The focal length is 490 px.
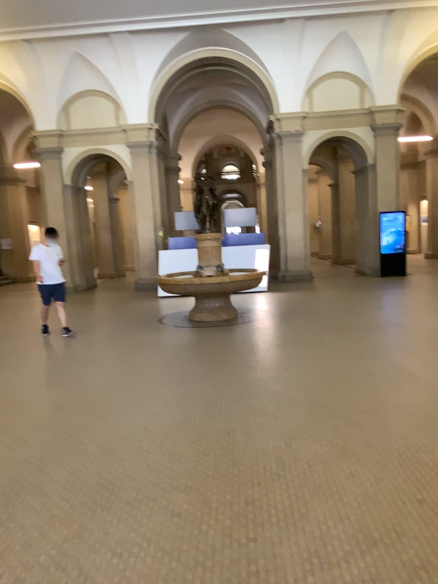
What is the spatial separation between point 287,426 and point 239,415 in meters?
0.44

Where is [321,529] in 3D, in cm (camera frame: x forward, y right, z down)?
(235, 49, 116)

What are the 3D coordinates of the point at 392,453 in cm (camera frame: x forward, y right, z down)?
(306, 109, 103)

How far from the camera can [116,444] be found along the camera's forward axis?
3.44 metres

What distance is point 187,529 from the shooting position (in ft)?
7.90

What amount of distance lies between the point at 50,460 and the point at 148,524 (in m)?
1.12

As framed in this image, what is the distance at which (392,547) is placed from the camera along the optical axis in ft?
7.21

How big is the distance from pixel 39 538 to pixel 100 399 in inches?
79.1

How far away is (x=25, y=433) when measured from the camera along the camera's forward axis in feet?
12.3

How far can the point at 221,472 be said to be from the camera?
2963 millimetres

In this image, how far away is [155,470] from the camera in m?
3.04

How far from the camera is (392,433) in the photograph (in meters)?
3.36

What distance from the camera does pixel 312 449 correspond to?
10.5 feet

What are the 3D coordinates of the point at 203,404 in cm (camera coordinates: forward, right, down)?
(416, -14, 97)

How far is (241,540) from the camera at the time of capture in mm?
2299
